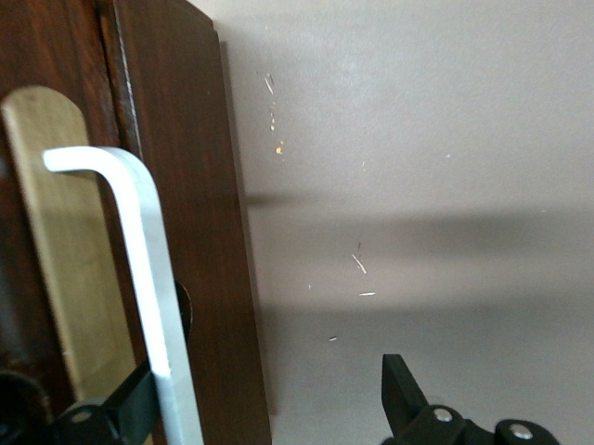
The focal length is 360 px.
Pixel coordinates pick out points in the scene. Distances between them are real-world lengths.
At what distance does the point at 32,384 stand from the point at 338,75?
225mm

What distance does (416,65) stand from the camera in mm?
226

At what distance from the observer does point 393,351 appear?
10.73 inches

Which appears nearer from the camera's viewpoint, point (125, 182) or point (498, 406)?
point (125, 182)

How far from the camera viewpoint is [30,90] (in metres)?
0.117

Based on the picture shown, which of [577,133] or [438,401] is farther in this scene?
[438,401]

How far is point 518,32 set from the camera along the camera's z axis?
0.688 feet

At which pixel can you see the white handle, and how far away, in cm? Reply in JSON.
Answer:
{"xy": [148, 278], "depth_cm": 11.9}

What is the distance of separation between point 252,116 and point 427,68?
0.121 meters

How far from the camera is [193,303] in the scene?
0.644ft

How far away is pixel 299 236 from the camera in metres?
0.271

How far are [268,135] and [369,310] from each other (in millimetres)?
149

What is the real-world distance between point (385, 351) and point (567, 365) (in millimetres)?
121

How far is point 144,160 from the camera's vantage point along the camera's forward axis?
0.533 feet

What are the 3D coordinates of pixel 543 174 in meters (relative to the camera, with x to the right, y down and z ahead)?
(0.152, -0.032, 0.222)

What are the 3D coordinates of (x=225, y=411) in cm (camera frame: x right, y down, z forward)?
(-4.7, 11.6, 22.5)

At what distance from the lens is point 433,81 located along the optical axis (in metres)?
0.226

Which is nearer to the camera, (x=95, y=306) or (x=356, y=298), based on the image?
(x=95, y=306)
